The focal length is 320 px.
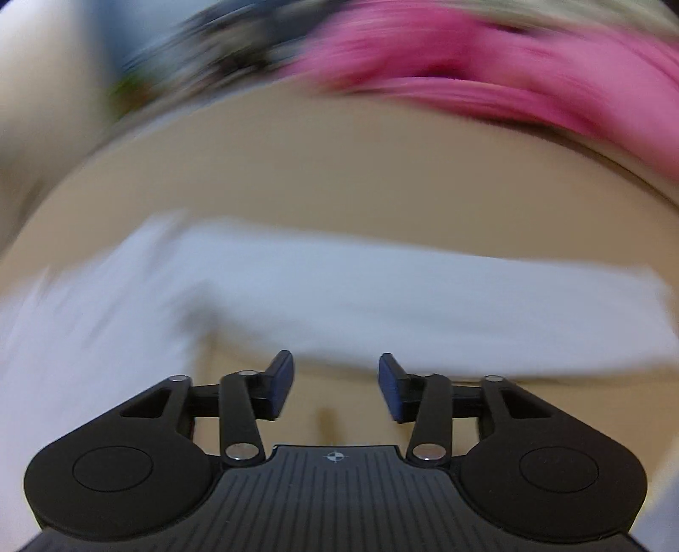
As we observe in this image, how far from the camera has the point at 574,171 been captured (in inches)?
16.21

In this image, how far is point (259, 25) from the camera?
1.549 metres

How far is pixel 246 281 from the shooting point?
328 millimetres

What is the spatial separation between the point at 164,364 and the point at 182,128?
110.7 cm

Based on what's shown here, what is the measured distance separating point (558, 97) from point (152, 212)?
2.537 ft

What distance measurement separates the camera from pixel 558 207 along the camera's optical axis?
1.147 ft

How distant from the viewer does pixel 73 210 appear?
0.701 meters

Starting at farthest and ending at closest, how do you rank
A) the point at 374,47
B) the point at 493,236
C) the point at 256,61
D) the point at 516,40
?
the point at 256,61 → the point at 374,47 → the point at 516,40 → the point at 493,236

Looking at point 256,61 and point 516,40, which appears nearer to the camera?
point 516,40

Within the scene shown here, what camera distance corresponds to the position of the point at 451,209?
37.2cm

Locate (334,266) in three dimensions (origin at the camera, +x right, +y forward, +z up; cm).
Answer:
(-0.5, 32.3, 1.7)

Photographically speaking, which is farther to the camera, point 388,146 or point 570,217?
point 388,146

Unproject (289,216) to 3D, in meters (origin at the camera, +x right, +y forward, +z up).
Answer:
(-0.066, 0.411, 0.089)

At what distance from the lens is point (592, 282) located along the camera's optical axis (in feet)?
0.822

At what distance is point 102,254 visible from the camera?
0.453 metres

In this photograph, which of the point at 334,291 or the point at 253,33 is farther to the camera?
the point at 253,33

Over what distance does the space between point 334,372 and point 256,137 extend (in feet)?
2.132

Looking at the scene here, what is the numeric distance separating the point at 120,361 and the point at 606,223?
0.621m

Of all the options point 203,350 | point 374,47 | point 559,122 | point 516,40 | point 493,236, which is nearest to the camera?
point 203,350

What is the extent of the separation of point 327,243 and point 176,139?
0.896m

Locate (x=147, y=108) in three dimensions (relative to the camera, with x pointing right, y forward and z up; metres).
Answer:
(-1.326, 1.654, 1.216)

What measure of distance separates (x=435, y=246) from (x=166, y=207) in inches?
18.74

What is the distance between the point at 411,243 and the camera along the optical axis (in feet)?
1.103
